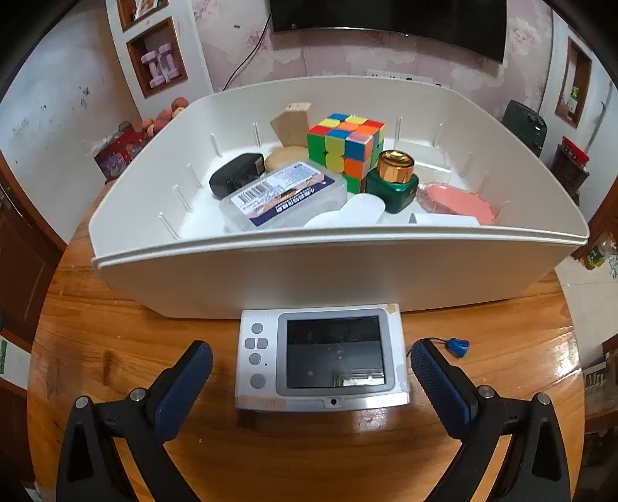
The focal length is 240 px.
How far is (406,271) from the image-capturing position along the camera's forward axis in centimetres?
9.1

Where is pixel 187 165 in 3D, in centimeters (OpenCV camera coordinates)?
(-12.6, -10.8, 19.8)

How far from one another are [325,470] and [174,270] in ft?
0.41

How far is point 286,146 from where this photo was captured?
0.23 metres

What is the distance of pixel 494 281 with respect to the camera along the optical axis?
0.338 ft

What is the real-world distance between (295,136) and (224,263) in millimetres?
196

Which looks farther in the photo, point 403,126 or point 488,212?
point 403,126

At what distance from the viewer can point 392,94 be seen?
0.664 feet

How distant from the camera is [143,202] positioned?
14.0 cm

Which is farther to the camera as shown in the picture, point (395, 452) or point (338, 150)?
point (338, 150)

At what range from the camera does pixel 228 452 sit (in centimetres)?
10.4

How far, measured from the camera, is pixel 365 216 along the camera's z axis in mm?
163

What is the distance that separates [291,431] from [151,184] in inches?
7.85

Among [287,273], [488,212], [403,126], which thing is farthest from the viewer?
[403,126]

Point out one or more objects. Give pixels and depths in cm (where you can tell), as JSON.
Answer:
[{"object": "gold cap", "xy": [395, 168], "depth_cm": 16.1}, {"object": "tan block", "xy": [292, 123], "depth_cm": 20.7}, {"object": "clear labelled case", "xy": [284, 197]}, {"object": "pink dish", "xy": [457, 201], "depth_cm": 17.0}, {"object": "clear box", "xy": [420, 156]}, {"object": "black charger", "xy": [235, 173], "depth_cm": 19.6}]

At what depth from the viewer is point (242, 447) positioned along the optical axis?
0.11 m

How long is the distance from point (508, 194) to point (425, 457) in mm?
206

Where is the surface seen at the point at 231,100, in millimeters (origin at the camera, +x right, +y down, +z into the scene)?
(-91, -195, 207)
